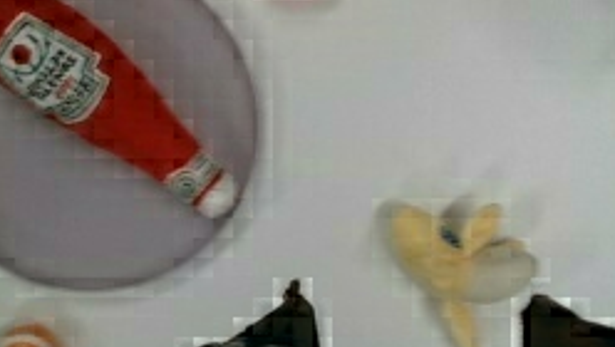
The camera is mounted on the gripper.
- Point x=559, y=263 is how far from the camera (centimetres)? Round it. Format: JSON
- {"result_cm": 61}
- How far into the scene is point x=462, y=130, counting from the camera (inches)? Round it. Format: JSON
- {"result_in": 24}
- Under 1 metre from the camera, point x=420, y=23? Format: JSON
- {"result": true}
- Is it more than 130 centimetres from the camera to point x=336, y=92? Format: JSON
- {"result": false}
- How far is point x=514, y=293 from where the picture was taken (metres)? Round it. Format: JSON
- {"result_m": 0.60}
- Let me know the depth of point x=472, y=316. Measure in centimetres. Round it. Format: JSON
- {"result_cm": 60}
